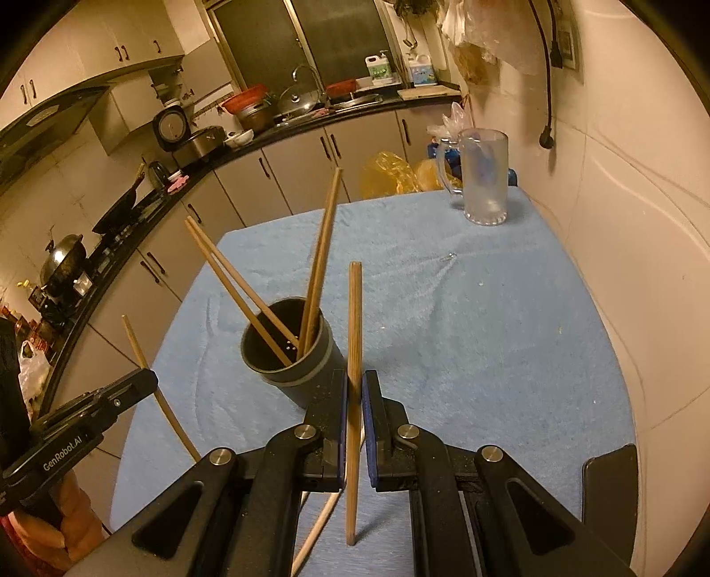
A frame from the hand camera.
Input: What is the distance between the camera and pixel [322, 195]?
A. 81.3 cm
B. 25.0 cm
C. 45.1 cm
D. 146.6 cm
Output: D
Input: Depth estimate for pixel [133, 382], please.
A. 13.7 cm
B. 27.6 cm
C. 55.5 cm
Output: A
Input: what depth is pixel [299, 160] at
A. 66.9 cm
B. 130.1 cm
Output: B
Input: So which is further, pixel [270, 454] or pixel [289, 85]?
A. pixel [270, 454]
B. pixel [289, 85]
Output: B
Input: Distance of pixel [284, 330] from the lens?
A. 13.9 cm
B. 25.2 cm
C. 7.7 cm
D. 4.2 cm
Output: B
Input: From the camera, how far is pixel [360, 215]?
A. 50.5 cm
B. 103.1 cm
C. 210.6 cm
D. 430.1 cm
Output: A
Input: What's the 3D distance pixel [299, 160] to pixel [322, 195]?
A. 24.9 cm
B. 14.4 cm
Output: A
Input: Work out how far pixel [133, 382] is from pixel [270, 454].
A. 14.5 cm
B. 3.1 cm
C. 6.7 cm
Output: A
